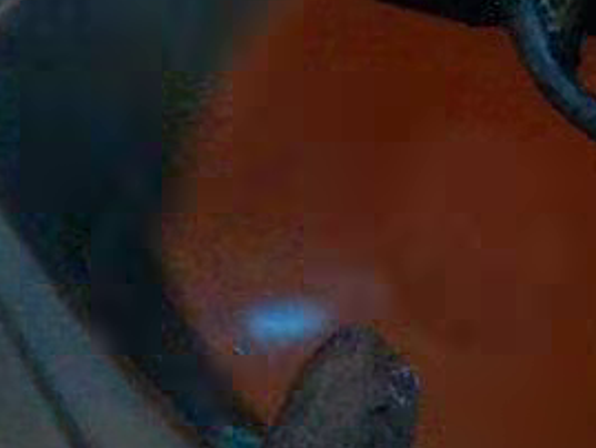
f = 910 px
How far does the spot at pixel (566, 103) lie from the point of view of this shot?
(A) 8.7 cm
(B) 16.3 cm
(B)
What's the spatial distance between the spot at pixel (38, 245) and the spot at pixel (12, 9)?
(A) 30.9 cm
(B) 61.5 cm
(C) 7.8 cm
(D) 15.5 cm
(D)
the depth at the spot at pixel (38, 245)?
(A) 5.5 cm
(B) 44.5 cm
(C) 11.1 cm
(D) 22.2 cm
(D)
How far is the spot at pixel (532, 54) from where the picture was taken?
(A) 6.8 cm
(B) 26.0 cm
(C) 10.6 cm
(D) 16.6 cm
(D)
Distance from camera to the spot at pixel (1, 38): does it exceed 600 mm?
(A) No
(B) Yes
(A)
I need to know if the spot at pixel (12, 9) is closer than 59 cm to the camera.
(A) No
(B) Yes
(B)
